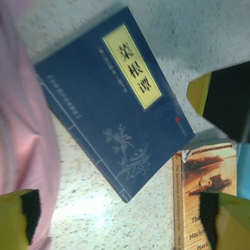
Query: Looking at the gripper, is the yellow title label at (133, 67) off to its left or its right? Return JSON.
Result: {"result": "right"}
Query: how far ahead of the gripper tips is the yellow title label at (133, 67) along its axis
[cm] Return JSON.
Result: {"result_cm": 16.7}
